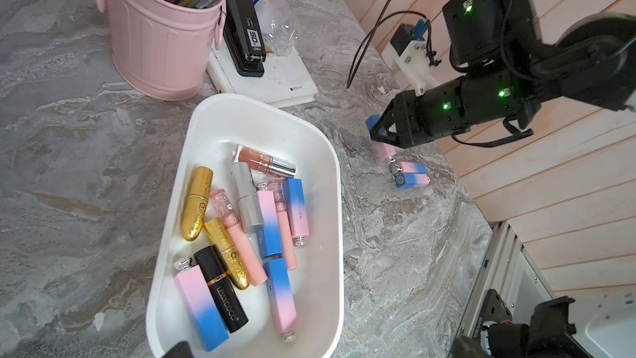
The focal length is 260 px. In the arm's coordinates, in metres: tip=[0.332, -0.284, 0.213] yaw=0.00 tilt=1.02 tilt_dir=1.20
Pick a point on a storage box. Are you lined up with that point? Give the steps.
Storage box: at (256, 123)
Spot straight below the gripper: (221, 342)
Gap right in the picture ≈ -0.001 m
Gap up in the picture ≈ 0.208 m
Picture right, in the arm's axes = (cos(yaw), sin(yaw)) = (cos(0.00), sin(0.00)) = (1.000, 0.000)
Picture up, in the arm's axes = (-sin(yaw), cos(yaw)) = (0.000, 1.000)
Move = gap right * picture right + gap up * picture up = -0.001 * (1.000, 0.000) + 0.208 * (0.000, 1.000) = (-0.001, 0.208) m
Target = tip + move = (0.332, -0.284) + (-0.001, 0.208) = (0.331, -0.076) m
Distance to move = sqrt((-0.001)^2 + 0.208^2) = 0.208 m
Lined up (within 0.02 m)? 0.208 >= 0.02, so no
